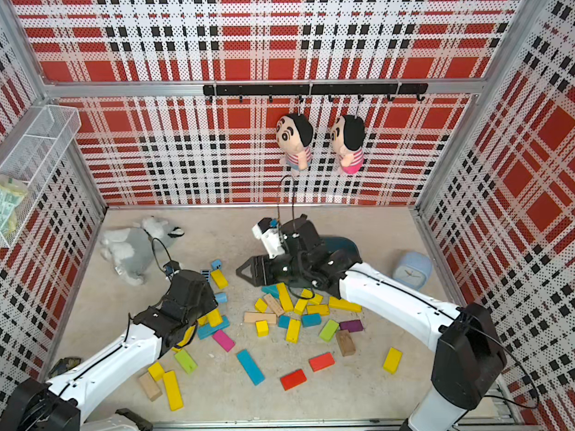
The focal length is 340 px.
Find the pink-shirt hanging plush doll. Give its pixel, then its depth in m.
(348, 130), 0.956 m
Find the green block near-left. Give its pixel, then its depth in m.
(183, 356), 0.876 m
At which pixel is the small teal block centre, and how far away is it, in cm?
(307, 320), 94.4 cm
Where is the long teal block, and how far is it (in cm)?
(252, 368), 87.1 cm
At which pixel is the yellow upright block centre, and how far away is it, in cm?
(293, 330), 92.6 cm
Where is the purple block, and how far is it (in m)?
(351, 325), 0.938 m
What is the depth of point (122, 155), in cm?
110.8
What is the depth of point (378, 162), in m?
1.15
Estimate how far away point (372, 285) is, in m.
0.56
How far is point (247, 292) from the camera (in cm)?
101.1
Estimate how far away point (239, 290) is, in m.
1.02
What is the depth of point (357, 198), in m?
1.27
